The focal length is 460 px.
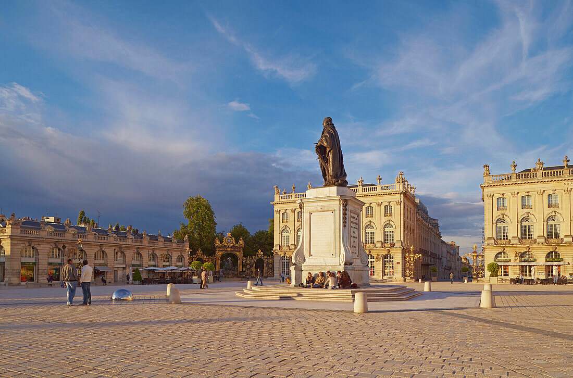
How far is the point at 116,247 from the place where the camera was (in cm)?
5612

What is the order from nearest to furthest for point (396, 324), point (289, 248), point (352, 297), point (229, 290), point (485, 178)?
1. point (396, 324)
2. point (352, 297)
3. point (229, 290)
4. point (485, 178)
5. point (289, 248)

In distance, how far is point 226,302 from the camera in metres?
19.6

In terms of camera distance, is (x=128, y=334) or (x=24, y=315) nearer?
(x=128, y=334)

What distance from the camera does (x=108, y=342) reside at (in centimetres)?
906

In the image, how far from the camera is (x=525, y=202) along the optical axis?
193 ft

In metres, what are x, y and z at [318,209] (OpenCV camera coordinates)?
(1.60, 1.03, 22.73)

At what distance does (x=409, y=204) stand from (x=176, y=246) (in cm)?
3660

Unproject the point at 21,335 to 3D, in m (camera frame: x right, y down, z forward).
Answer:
(-5.82, 3.20, 9.99)

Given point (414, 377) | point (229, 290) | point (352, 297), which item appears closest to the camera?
point (414, 377)

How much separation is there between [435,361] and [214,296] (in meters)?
17.4

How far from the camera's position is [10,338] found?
9.48 meters

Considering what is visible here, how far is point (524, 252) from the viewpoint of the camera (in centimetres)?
5806

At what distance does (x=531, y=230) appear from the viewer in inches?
2293

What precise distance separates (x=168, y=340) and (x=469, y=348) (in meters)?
6.01

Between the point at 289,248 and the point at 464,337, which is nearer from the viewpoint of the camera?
the point at 464,337

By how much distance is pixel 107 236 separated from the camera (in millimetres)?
55125

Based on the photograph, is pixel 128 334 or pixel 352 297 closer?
pixel 128 334

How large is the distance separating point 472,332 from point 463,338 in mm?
1013

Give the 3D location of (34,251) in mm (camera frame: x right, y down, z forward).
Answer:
(-26131, 6458, 47281)

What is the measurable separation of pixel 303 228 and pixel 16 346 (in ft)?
52.0

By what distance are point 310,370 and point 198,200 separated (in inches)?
2822

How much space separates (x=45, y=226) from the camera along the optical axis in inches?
1925
